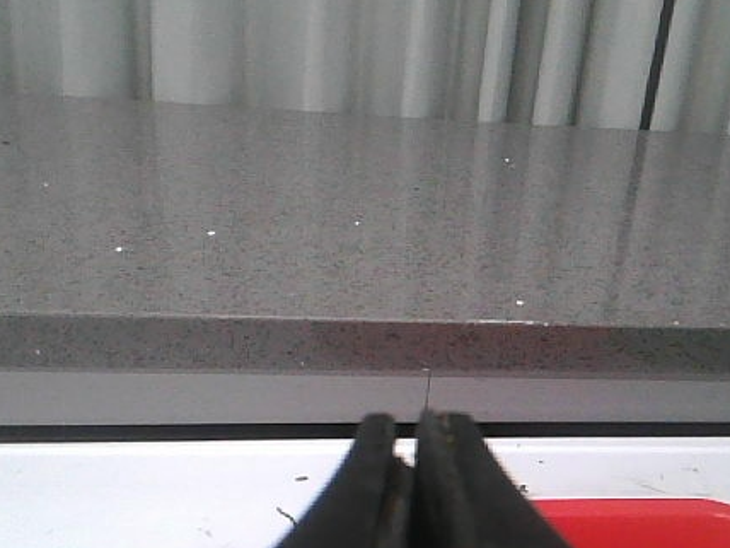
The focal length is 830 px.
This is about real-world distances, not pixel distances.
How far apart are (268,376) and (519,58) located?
77.4 centimetres

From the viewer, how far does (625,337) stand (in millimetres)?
576

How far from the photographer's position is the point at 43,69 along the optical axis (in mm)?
1142

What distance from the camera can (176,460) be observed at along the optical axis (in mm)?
566

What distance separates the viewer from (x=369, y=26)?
1.162m

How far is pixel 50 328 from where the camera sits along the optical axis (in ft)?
1.799

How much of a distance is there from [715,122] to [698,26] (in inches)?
5.77

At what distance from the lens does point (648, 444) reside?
1.990 ft

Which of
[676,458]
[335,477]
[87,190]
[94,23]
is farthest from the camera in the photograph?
[94,23]

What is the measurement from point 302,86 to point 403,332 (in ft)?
2.231

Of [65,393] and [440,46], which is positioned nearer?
[65,393]

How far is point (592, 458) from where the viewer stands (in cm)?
58.8

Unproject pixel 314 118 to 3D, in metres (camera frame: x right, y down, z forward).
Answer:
(-0.067, -0.209, 1.135)

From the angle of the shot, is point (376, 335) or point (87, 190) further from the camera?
point (87, 190)

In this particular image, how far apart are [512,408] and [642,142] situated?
66.2cm

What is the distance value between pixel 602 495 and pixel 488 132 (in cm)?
67.4

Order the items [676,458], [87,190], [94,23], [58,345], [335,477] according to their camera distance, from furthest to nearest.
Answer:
[94,23] > [87,190] > [676,458] > [58,345] > [335,477]

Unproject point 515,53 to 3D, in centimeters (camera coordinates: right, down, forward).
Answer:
(21.5, -31.4, 118.6)

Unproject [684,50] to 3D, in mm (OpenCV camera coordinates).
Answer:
(455, -318, 1171)

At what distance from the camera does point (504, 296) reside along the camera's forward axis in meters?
0.610

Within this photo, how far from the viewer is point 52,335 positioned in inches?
21.67

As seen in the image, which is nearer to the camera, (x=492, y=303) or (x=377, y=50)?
(x=492, y=303)

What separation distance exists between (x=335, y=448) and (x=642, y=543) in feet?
0.701
